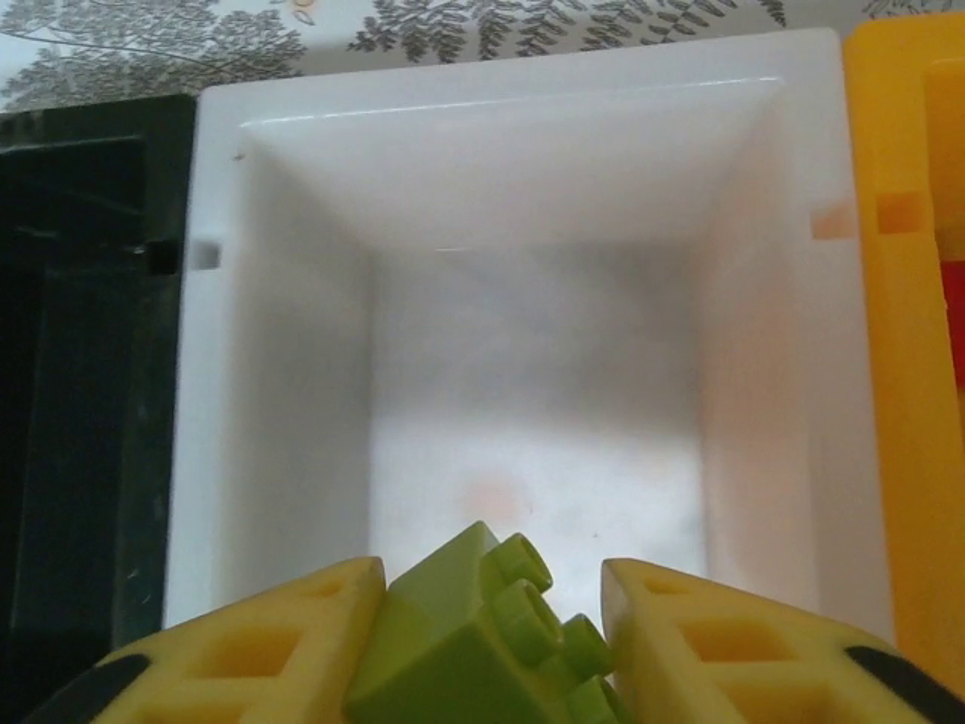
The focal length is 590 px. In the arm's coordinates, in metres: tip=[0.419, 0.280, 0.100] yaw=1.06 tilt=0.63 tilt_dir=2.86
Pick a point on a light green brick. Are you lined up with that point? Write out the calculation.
Light green brick: pixel (468, 634)
Going straight down, the gripper lands at: (494, 586)
Offset right in the image ≈ 0.000 m
Offset up in the image ≈ -0.002 m
Image right, in the arm's axes = (cos(yaw), sin(yaw)) = (cos(1.06), sin(1.06)) = (0.489, 0.872)
Image up, in the arm's axes = (-sin(yaw), cos(yaw)) = (-0.872, 0.489)
Move = offset right × image right + offset up × image up = 0.000 × (0.489, 0.872) + (-0.002) × (-0.872, 0.489) = (0.002, -0.001) m
Goal = tip + move = (0.419, 0.280) + (0.002, -0.001) = (0.421, 0.279) m
Distance to move = √(0.002² + (-0.001)²) = 0.002 m
Lined up (within 0.02 m)? 0.002 < 0.02, so yes
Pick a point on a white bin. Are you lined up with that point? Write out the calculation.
White bin: pixel (513, 76)
Going straight down, the gripper lands at: (494, 586)
Offset right in the image ≈ 0.005 m
Offset up in the image ≈ 0.089 m
Image right, in the arm's axes = (cos(yaw), sin(yaw)) = (cos(1.06), sin(1.06)) = (0.489, 0.872)
Image up, in the arm's axes = (-sin(yaw), cos(yaw)) = (-0.872, 0.489)
Move = offset right × image right + offset up × image up = 0.005 × (0.489, 0.872) + 0.089 × (-0.872, 0.489) = (-0.075, 0.048) m
Goal = tip + move = (0.419, 0.280) + (-0.075, 0.048) = (0.344, 0.328) m
Distance to move = √((-0.075)² + 0.048²) = 0.089 m
Lined up (within 0.02 m)? 0.089 ≥ 0.02, so no
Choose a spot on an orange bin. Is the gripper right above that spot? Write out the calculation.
Orange bin: pixel (905, 377)
Going straight down, the gripper lands at: (494, 586)
Offset right in the image ≈ 0.064 m
Offset up in the image ≈ 0.030 m
Image right, in the arm's axes = (cos(yaw), sin(yaw)) = (cos(1.06), sin(1.06)) = (0.489, 0.872)
Image up, in the arm's axes = (-sin(yaw), cos(yaw)) = (-0.872, 0.489)
Move = offset right × image right + offset up × image up = 0.064 × (0.489, 0.872) + 0.030 × (-0.872, 0.489) = (0.005, 0.070) m
Goal = tip + move = (0.419, 0.280) + (0.005, 0.070) = (0.424, 0.350) m
Distance to move = √(0.005² + 0.070²) = 0.070 m
Lined up (within 0.02 m)? 0.070 ≥ 0.02, so no
